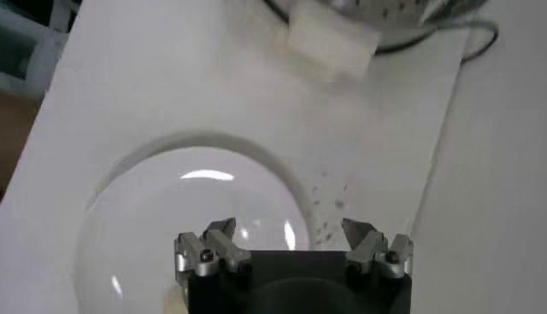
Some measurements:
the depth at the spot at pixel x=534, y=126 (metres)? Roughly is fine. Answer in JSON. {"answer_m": 0.37}
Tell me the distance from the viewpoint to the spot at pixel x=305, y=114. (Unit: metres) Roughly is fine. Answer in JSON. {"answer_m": 0.45}
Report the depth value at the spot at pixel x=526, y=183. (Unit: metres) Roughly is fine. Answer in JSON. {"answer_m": 0.36}
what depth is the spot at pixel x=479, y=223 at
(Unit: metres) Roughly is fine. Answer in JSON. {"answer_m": 0.39}
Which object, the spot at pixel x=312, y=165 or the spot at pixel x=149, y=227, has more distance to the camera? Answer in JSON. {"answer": "spot at pixel x=312, y=165"}
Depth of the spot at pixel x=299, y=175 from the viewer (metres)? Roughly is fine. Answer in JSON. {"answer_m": 0.45}
